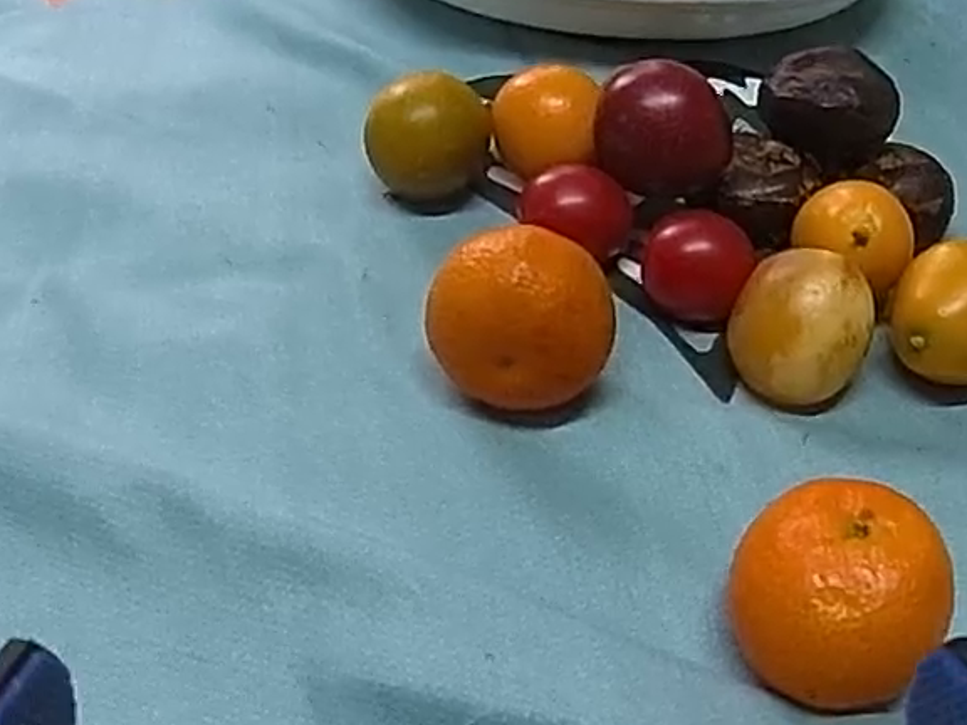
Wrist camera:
If a gradient fades the image to black at its bottom edge, which of the large dark red fruit @ (658, 108) or the yellow fruit @ (799, 321) would be dimmed more?

The yellow fruit

If the yellow fruit @ (799, 321) were pushed directly toward the centre of the photo, which way would it move in the image, right or left?

Left

